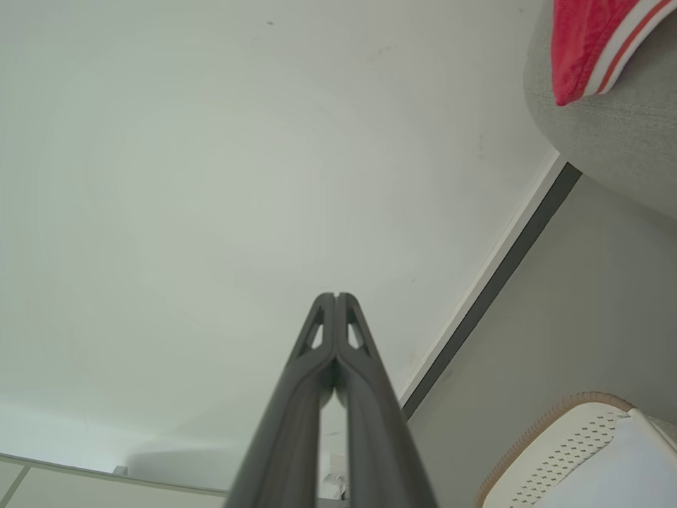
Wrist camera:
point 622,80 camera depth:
21.7cm
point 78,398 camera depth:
83.7cm
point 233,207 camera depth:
63.1cm
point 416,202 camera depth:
63.9cm
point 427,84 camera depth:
55.4cm
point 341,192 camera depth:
62.6cm
